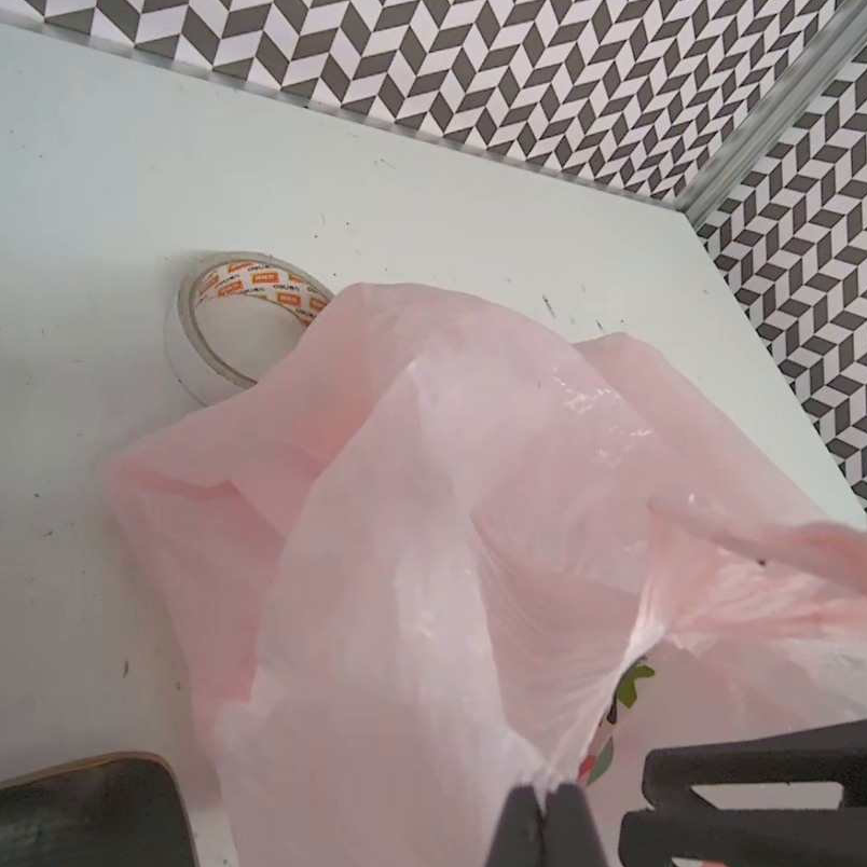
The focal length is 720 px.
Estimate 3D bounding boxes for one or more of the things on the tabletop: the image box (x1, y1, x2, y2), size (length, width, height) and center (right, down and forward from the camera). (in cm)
- tape roll: [164, 252, 332, 405], [9.1, 5.9, 2.0], [-10.2, -5.8, 38.7] cm

